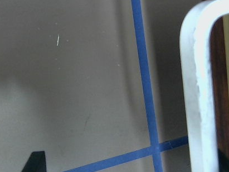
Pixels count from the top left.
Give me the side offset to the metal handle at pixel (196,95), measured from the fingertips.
Roughly 33 millimeters right.
